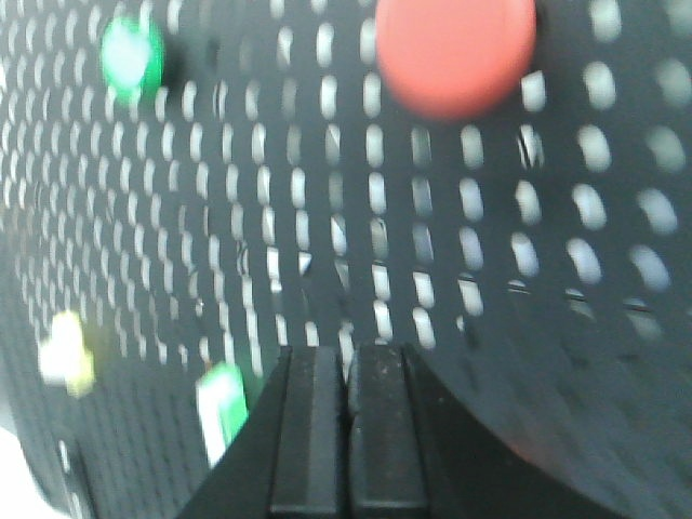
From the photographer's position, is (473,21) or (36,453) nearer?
(473,21)

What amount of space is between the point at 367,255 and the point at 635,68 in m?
0.099

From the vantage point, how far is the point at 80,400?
1.115 ft

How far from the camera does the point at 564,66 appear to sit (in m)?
0.145

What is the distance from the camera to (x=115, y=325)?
285mm

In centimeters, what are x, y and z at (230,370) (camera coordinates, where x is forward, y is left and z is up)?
(24.4, 5.2, -5.8)

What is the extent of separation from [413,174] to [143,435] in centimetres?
23.5

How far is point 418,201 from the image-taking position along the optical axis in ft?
0.577

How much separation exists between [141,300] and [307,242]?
0.106m

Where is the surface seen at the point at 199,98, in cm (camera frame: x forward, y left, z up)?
(20.1, 5.5, 5.4)

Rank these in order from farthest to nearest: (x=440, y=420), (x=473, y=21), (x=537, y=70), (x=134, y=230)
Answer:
(x=134, y=230), (x=537, y=70), (x=473, y=21), (x=440, y=420)

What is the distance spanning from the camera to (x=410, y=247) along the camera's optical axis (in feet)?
0.598

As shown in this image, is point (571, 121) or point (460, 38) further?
point (571, 121)

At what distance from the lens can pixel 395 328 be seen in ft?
0.636

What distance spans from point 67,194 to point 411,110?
7.55 inches

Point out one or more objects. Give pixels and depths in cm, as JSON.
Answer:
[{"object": "yellowish switch", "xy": [68, 350], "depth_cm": 31.2}]

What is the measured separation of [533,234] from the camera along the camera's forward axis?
0.160 meters

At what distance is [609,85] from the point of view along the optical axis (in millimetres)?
141
